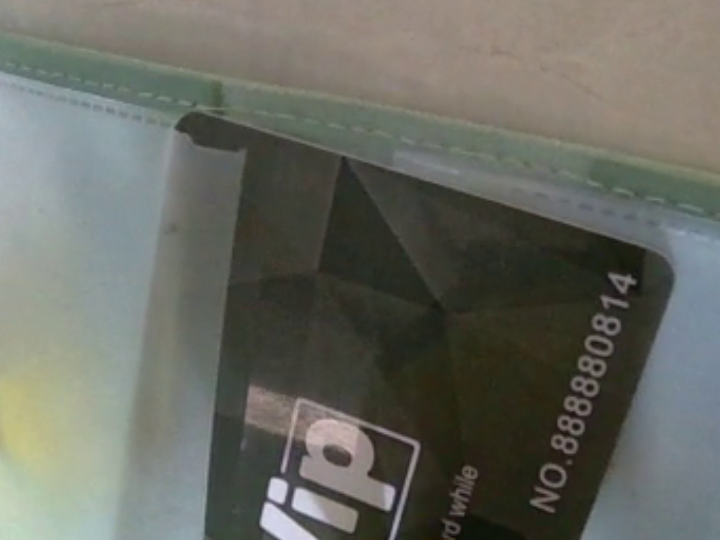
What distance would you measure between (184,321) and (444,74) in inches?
1.79

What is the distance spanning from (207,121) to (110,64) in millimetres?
20

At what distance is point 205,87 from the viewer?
0.337 ft

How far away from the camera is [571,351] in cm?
8.2

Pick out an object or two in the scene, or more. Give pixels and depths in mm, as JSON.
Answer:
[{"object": "dark credit card", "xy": [423, 319], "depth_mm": 89}]

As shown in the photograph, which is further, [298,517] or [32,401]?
[32,401]

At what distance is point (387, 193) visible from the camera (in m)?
0.089

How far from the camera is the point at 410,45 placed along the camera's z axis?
9.1cm

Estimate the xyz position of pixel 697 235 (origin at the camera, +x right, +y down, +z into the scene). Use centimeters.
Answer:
(3.1, -0.3, 7.6)

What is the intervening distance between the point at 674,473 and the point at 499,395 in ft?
0.062

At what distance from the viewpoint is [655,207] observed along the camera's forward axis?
0.078 metres

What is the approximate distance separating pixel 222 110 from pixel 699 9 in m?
0.054

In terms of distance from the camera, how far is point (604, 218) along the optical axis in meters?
0.079

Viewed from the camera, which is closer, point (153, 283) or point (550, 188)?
point (550, 188)

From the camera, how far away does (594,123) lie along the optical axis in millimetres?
82

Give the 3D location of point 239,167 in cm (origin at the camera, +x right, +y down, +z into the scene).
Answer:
(-1.4, -1.2, 9.8)

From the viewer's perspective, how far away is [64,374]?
12.1 cm
